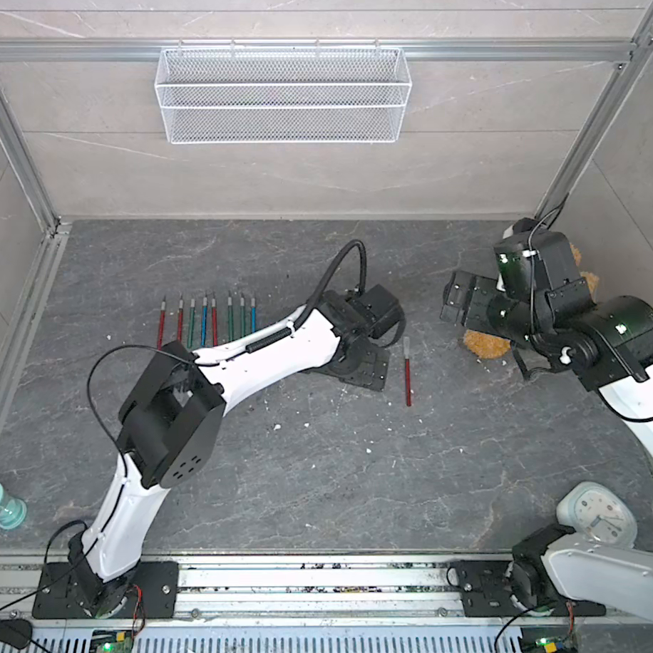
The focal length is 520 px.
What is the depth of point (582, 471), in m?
0.861
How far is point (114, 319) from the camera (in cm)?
106.0
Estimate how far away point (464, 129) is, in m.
1.087
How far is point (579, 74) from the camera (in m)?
0.993
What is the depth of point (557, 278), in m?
0.502
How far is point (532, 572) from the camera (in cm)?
65.6
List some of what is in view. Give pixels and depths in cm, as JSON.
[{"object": "blue carving knife", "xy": [205, 315], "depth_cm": 105.9}, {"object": "white wire mesh basket", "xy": [202, 100], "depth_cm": 90.2}]
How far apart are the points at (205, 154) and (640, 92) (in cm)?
85.8
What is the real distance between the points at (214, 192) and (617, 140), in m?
0.844
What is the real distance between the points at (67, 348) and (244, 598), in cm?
55.3
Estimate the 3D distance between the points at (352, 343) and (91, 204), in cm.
83.7
